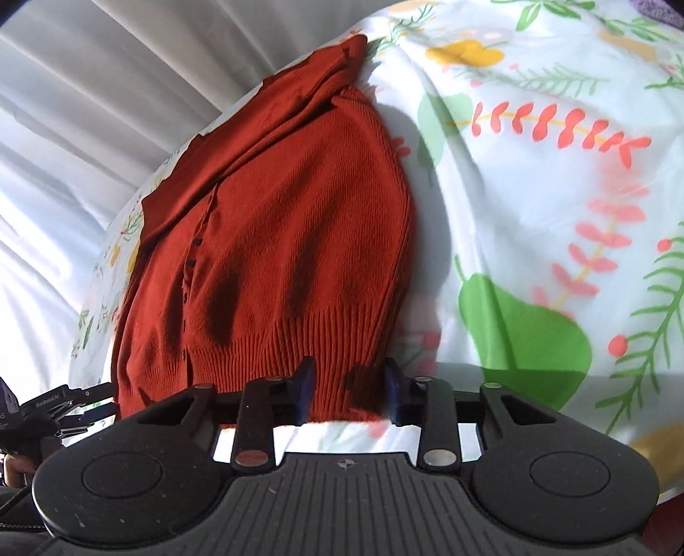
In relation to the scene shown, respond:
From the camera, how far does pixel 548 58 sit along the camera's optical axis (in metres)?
0.162

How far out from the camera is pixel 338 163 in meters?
0.232

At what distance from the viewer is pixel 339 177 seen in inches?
8.88

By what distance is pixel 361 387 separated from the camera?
134 mm

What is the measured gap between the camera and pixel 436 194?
185 mm

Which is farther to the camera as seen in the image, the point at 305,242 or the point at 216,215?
the point at 216,215

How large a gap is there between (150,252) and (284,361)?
14.38 inches

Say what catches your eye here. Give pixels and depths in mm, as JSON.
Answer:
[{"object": "cardigan", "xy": [278, 240], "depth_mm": 239}]

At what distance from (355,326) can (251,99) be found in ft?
1.550

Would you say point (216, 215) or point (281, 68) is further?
point (281, 68)

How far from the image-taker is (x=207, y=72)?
0.448m

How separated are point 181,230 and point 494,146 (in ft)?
1.232

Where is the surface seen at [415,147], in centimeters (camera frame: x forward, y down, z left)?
(20.9, -10.4, -4.9)

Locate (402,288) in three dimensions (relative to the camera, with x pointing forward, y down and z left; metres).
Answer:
(0.166, -0.003, -0.029)

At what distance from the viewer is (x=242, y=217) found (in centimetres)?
28.8

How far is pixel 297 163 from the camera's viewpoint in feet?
0.852

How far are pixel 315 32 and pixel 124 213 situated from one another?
636mm

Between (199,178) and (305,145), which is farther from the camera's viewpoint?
(199,178)
